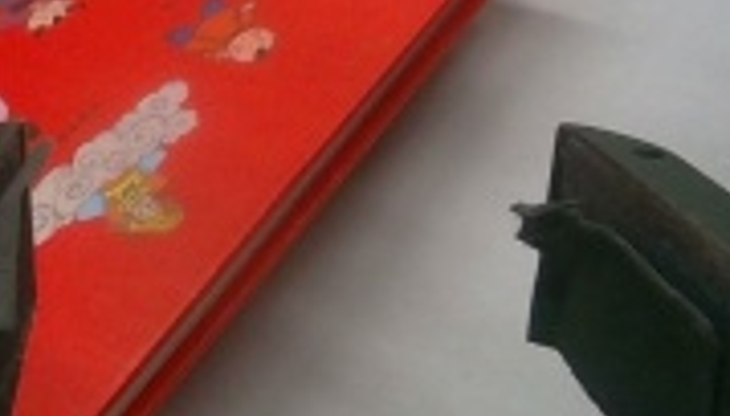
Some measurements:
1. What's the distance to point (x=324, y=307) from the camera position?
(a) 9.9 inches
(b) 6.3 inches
(b) 6.3 inches
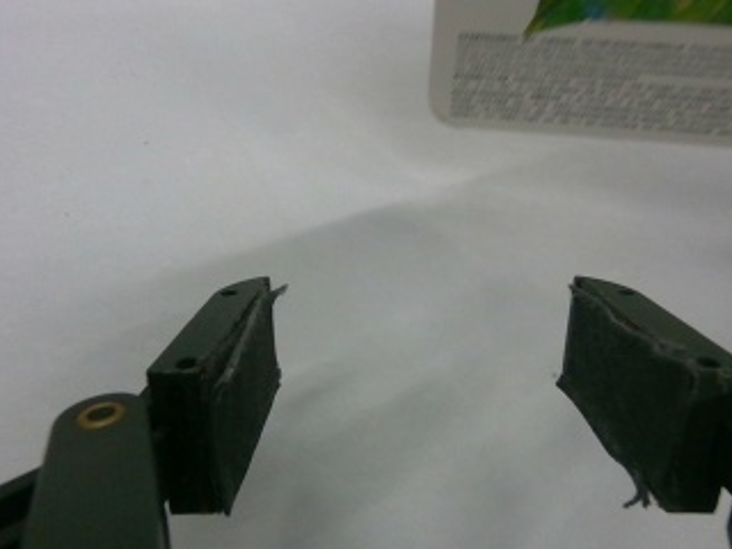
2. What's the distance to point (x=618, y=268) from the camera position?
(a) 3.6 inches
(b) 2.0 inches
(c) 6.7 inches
(c) 6.7 inches
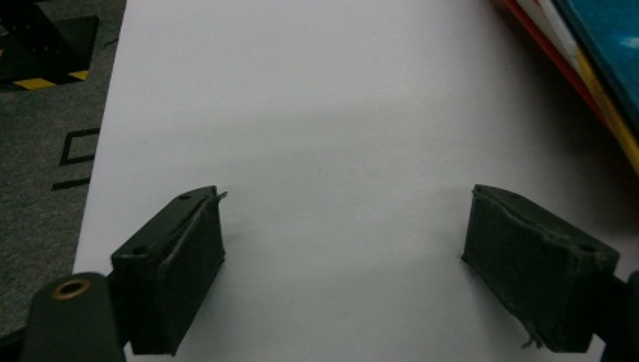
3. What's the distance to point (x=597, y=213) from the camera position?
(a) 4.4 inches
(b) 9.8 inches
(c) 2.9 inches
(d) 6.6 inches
(a) 4.4 inches
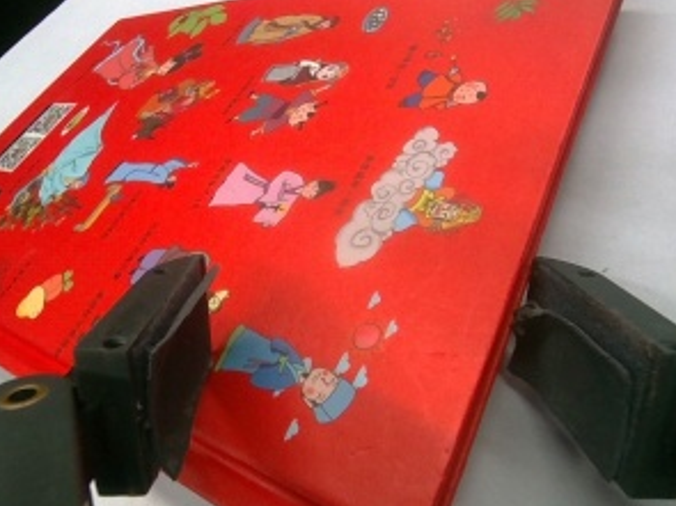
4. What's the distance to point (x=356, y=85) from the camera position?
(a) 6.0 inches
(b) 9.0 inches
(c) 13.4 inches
(a) 6.0 inches
